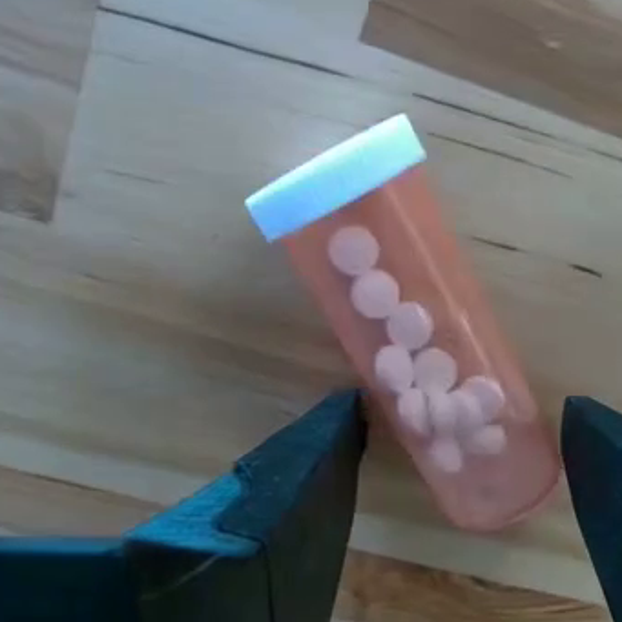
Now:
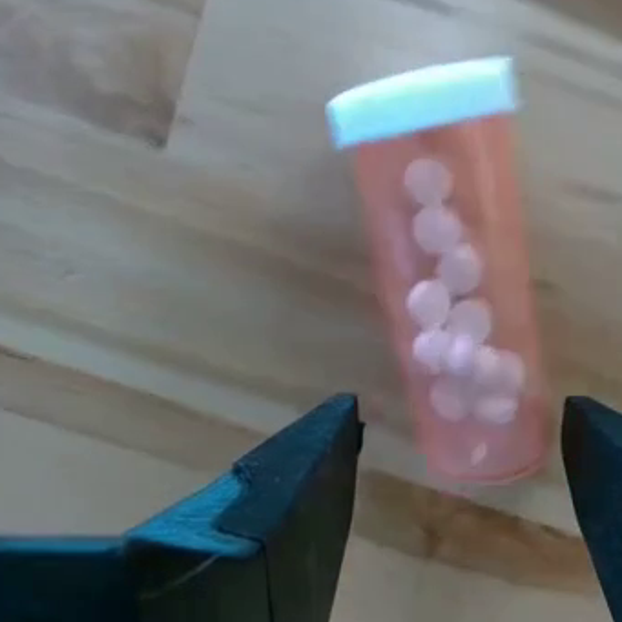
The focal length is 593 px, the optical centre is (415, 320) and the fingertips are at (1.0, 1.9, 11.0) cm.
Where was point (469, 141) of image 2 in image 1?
[390, 203]
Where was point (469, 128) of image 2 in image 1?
[386, 190]
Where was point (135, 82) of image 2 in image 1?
[14, 157]
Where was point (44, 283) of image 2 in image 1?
out of view
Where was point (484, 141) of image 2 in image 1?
[400, 200]
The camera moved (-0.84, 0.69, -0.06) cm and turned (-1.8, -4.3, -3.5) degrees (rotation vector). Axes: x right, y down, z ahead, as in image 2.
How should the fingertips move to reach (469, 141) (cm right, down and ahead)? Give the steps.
In image 1: (390, 203)
Lens distortion: small
With the camera's turn undone = (390, 203) rotated by (1.8, 4.3, 3.5) degrees = (442, 184)
Parallax in y = 184 − 141 = 43 px
Pixels from centre = 184 − 320 = -136 px
Depth = (focal length × move down − pixels from centre × move ahead) ÷ parallax = (593 × 0.69 − (-136) × (-0.06)) ÷ 43 = (409.17 − 8.16) ÷ 43 = 401.01 ÷ 43 = 9.3 cm
Right of the camera = (x − centre x) × depth ÷ focal length = (469 − 415) × 9.3 ÷ 593 = 0.8 cm
Down from the camera = (y − centre y) × depth ÷ focal length = (141 − 320) × 9.3 ÷ 593 = -2.8 cm
From the fingertips = (right, down, depth) − fingertips = (0.8, -2.8, 9.3) − (1.0, 1.9, 11.0) = (-0.2, -4.7, -1.7) cm
Between the fingers? no
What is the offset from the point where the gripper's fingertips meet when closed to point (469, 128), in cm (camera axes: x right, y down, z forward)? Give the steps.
In image 1: (386, 190)
Lens distortion: small
With the camera's turn undone = (386, 190) rotated by (1.8, 4.3, 3.5) degrees = (439, 170)
Parallax in y = 170 − 128 = 42 px
Pixels from centre = 170 − 320 = -150 px
Depth = (focal length × move down − pixels from centre × move ahead) ÷ parallax = (593 × 0.69 − (-150) × (-0.06)) ÷ 42 = (409.17 − 9) ÷ 42 = 400.17 ÷ 42 = 9.5 cm
Right of the camera = (x − centre x) × depth ÷ focal length = (469 − 415) × 9.5 ÷ 593 = 0.9 cm
Down from the camera = (y − centre y) × depth ÷ focal length = (128 − 320) × 9.5 ÷ 593 = -3.1 cm
From the fingertips = (right, down, depth) − fingertips = (0.9, -3.1, 9.5) − (1.0, 1.9, 11.0) = (-0.1, -5.0, -1.5) cm
Between the fingers? no
